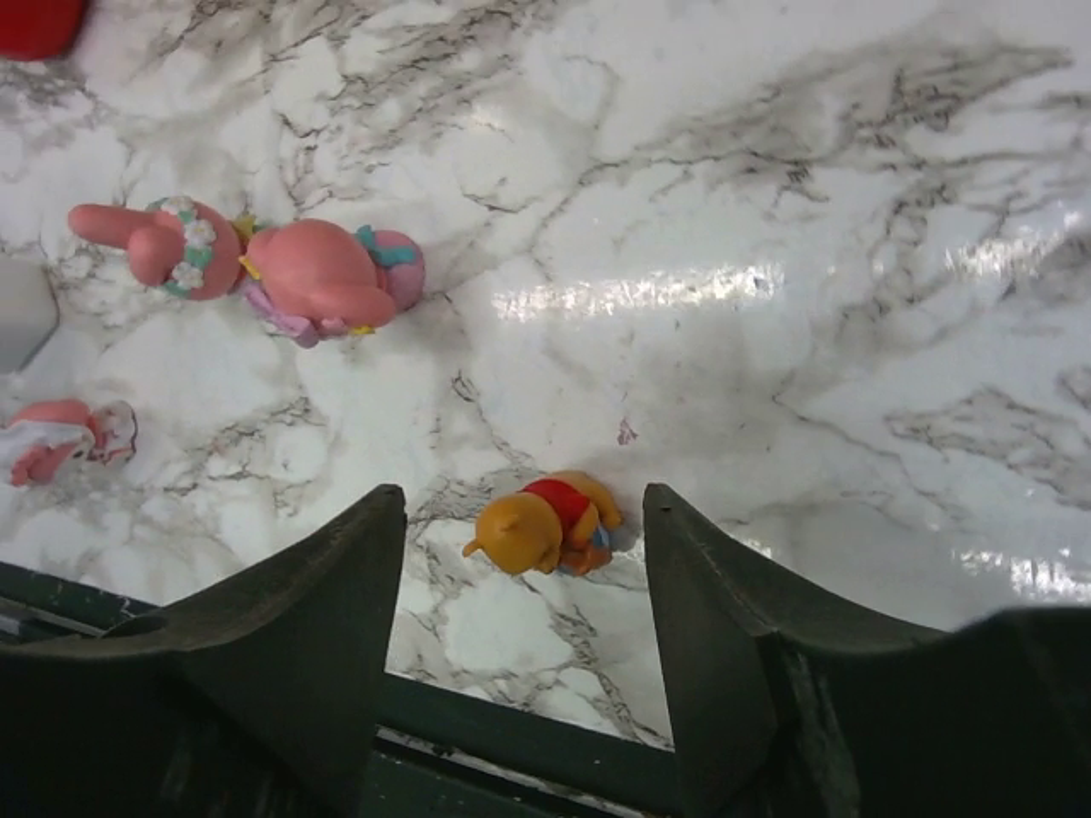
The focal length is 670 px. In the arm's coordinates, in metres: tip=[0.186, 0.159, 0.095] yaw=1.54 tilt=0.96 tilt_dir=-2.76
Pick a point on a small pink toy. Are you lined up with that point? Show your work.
Small pink toy: at (319, 280)
Where the gripper would land, going straight down: (658, 466)
Gap right in the image ~ -0.098 m
Gap up in the image ~ 0.063 m
Image right, in the arm's axes = (cos(yaw), sin(yaw)) = (cos(1.54), sin(1.54)) = (0.031, 1.000)
Image up, in the arm's axes = (-sin(yaw), cos(yaw)) = (-1.000, 0.031)
Move = gap right * image right + gap up * image up = -0.098 * (0.031, 1.000) + 0.063 * (-1.000, 0.031) = (-0.066, -0.096) m
Target = tip + move = (0.186, 0.159) + (-0.066, -0.096) = (0.120, 0.063) m
Length of the move = sqrt((-0.066)**2 + (-0.096)**2) = 0.116 m
Lined up (within 0.02 m)? 0.116 >= 0.02, so no
